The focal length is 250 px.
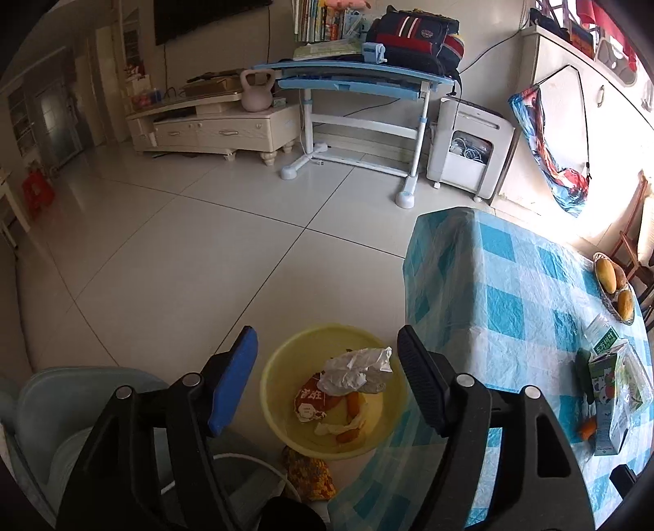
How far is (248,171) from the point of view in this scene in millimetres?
1256

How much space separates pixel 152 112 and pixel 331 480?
220.2 cm

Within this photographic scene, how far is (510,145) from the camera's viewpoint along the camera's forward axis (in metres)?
0.829

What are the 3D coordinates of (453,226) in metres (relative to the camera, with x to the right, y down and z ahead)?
(0.191, -0.057, 0.341)

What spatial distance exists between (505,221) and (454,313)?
18.8cm

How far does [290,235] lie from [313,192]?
0.300 m

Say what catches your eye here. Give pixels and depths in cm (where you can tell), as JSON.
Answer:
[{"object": "white appliance", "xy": [470, 147], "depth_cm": 92.5}, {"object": "crumpled white paper", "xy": [358, 370]}, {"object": "yellow basin", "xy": [282, 368], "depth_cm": 38.9}, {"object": "blue desk", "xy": [356, 78], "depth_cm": 75.8}, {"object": "pale chair", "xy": [61, 400]}, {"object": "TV cabinet", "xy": [213, 127], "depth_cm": 119.2}]

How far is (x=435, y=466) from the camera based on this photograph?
0.130 metres

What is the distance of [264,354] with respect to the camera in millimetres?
613

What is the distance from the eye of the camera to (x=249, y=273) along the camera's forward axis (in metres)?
0.796

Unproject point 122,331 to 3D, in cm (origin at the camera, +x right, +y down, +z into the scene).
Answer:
(-68.3, 22.4, 62.6)

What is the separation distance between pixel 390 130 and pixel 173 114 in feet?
4.891

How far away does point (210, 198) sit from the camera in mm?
1100

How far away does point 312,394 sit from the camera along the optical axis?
19.71 inches

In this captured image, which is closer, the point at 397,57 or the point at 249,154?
the point at 397,57

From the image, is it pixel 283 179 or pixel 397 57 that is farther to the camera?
pixel 283 179

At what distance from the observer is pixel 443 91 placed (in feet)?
2.667

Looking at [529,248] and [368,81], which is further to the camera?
[368,81]
